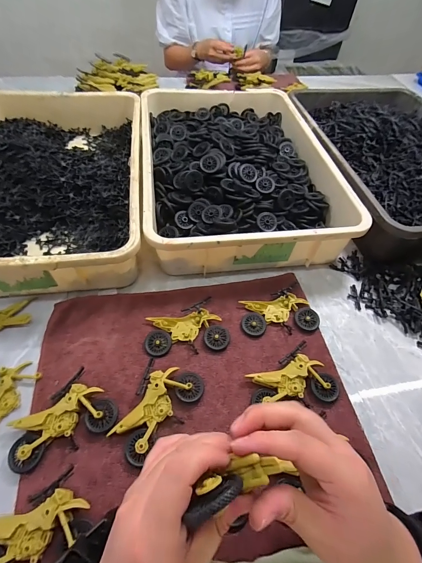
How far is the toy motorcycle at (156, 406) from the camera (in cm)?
34.7
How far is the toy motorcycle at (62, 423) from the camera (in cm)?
33.4
